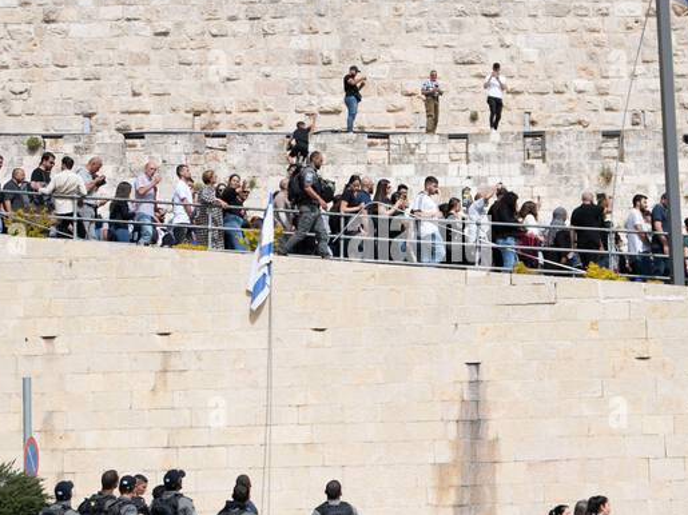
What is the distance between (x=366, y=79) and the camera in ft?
88.1

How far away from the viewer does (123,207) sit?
70.9ft

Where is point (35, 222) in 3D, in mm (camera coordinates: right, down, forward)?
(-3761, -428, 19520)

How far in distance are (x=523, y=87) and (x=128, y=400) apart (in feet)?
37.5

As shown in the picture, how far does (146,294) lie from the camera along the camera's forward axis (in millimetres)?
18155

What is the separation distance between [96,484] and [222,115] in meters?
10.7

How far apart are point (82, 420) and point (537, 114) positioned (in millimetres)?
11763

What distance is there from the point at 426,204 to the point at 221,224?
258 cm

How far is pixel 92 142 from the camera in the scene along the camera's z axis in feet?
76.0

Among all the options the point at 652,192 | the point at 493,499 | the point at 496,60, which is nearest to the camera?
the point at 493,499

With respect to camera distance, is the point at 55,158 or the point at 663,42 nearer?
the point at 663,42

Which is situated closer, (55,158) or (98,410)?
(98,410)

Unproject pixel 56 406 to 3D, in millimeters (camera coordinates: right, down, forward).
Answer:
(-3230, 1681, 17931)

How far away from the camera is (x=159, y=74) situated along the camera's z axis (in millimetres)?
27125

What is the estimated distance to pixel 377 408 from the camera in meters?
17.6

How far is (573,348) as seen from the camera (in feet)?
58.1

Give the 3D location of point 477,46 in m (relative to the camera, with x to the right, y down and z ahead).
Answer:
(2.28, -3.60, 26.93)

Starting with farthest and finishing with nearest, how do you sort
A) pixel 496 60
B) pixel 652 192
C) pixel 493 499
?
pixel 496 60, pixel 652 192, pixel 493 499

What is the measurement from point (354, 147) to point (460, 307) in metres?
5.87

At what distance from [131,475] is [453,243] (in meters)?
4.52

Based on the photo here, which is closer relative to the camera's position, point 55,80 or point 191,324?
point 191,324

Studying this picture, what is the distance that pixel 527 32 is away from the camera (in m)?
26.9

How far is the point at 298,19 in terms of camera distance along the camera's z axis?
2705 centimetres
